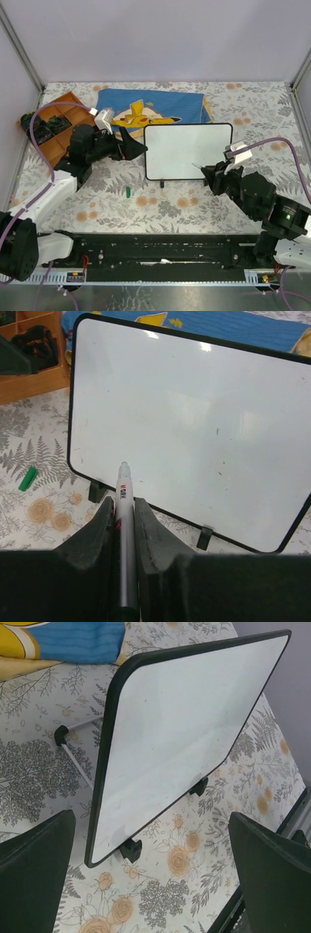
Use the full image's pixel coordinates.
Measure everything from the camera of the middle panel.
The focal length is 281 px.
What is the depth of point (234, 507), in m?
0.315
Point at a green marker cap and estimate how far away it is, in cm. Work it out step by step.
Pixel: (27, 478)
Endpoints: (22, 491), (35, 467)
Size in pixels = sqrt((35 - 22)**2 + (491 - 467)**2) = 27 px
Physical size ~ 4.3 cm
Distance from the camera = focal length * physical size / size in pixels = 281 * 4.3 / 27 = 44.8 cm
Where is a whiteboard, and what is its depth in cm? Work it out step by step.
Pixel: (213, 434)
Endpoints: (192, 523), (229, 342)
Size in pixels = sqrt((229 - 192)**2 + (523 - 342)**2) = 185 px
Physical size ~ 20.6 cm
Distance from the camera = focal length * physical size / size in pixels = 281 * 20.6 / 185 = 31.3 cm
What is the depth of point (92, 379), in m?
0.335
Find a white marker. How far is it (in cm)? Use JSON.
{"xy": [123, 496], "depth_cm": 14.2}
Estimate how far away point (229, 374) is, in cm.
26.3
